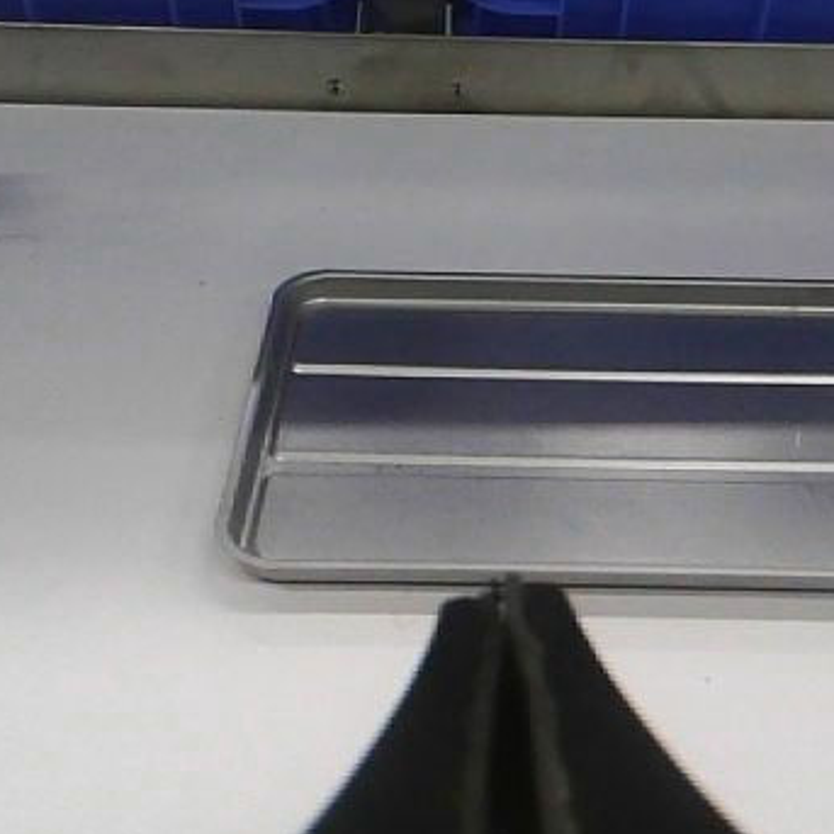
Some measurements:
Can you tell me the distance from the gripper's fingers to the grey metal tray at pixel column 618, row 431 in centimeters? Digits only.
26.2
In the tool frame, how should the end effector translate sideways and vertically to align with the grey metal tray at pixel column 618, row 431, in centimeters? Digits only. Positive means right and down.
(3.8, 8.4)
